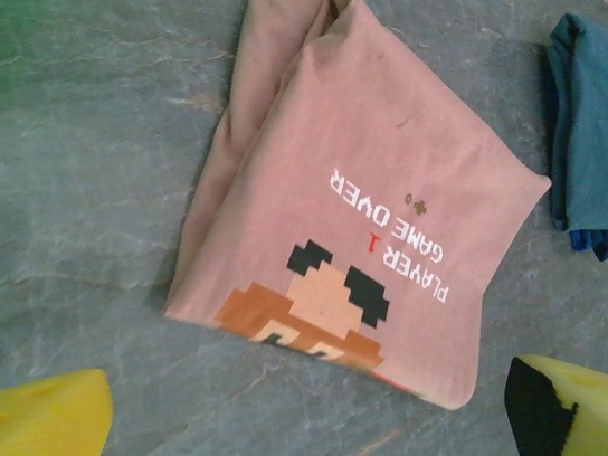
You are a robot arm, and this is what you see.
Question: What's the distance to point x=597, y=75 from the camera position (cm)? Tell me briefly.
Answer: Point x=597, y=75 sits about 42.9cm away.

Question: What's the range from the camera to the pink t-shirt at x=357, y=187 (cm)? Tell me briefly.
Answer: Depth: 26.9cm.

